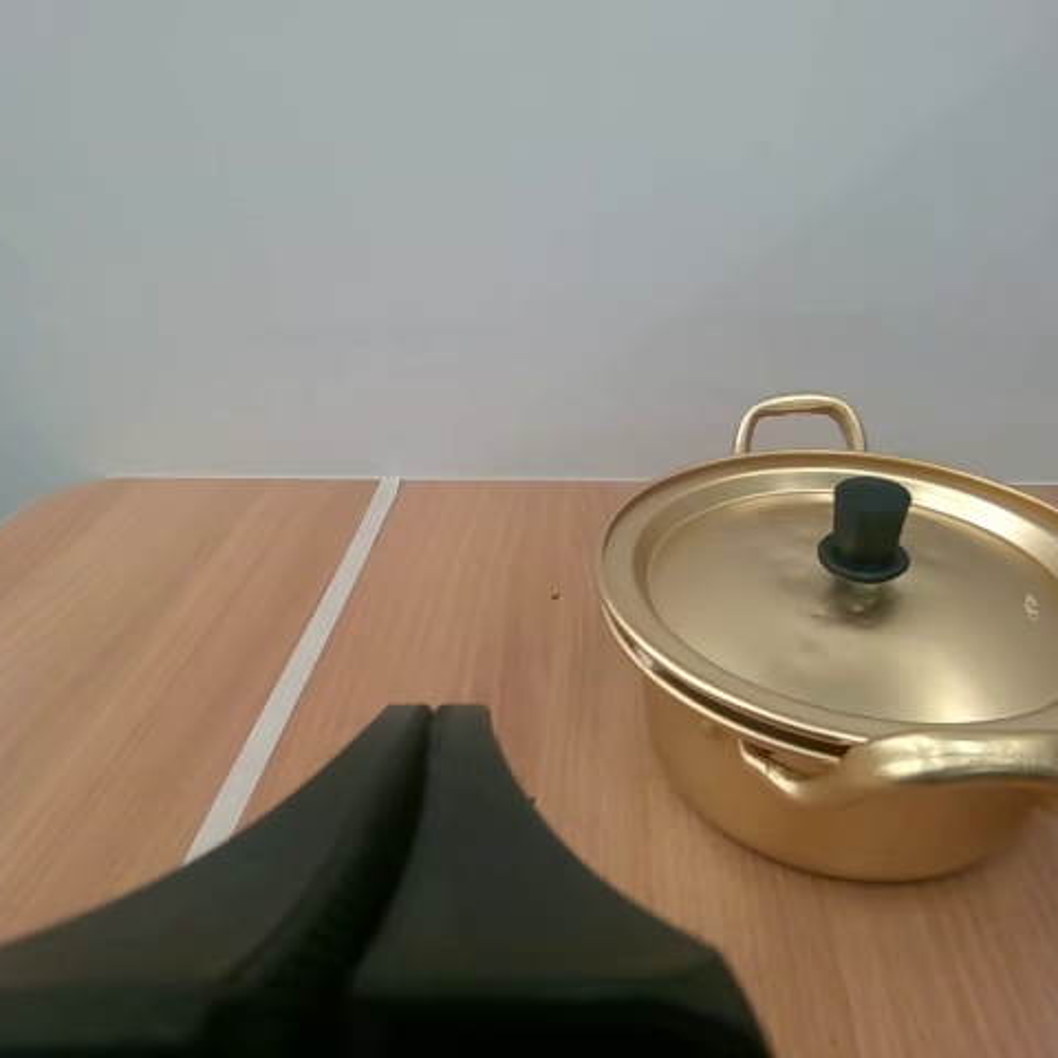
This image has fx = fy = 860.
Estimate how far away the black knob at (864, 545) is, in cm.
26.8
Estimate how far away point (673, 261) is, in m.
0.43
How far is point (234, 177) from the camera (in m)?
0.43
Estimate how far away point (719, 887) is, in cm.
26.1
